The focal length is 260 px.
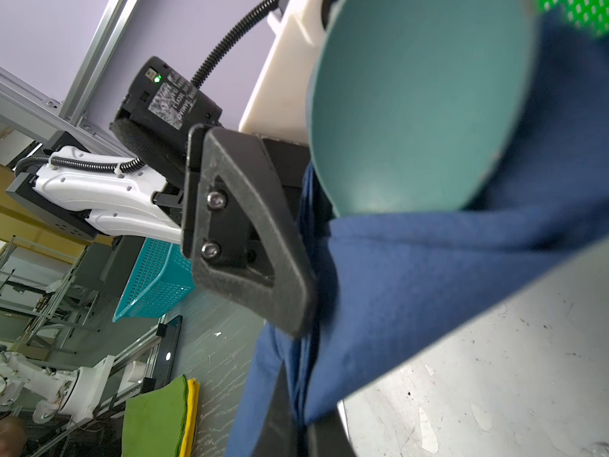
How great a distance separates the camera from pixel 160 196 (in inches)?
10.21

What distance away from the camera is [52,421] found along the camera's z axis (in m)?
0.736

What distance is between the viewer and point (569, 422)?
0.182 meters

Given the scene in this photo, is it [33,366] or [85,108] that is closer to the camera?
[85,108]

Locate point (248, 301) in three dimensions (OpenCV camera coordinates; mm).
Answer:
(-19, 22, 86)

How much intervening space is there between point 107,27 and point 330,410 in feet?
1.947

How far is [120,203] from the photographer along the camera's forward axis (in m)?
0.297

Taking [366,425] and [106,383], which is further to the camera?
[106,383]

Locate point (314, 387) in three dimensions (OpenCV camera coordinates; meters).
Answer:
(0.003, 0.039, 0.068)

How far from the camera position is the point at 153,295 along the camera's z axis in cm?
61.6

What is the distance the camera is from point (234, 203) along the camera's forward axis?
0.360 feet

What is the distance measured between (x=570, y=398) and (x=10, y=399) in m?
1.121

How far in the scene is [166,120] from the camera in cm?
16.9

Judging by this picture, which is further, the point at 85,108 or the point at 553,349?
the point at 85,108

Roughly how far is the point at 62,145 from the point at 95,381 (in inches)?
28.85

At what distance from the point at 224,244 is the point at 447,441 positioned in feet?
0.794

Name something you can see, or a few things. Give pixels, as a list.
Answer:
- spoon bowl (414, 109)
- paper napkin (454, 277)

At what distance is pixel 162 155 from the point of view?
0.592 feet
